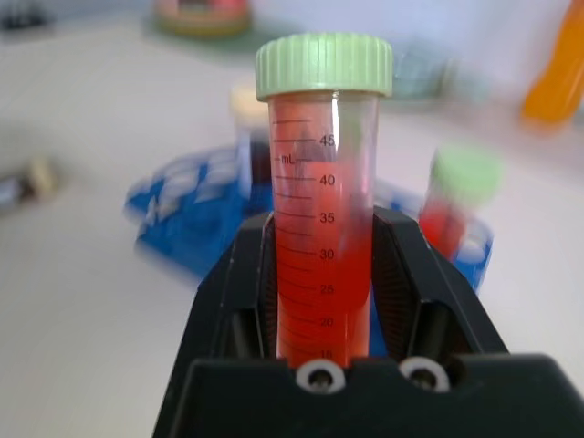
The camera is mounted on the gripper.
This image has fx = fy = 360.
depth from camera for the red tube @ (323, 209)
Roughly 8.7 centimeters.
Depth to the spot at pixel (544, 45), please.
Estimated at 51.7 centimeters.
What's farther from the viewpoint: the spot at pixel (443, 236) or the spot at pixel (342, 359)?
the spot at pixel (443, 236)
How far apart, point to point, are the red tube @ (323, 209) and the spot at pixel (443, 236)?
The distance is about 16.1 centimeters.
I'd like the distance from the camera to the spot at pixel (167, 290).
Around 26.4 centimeters.
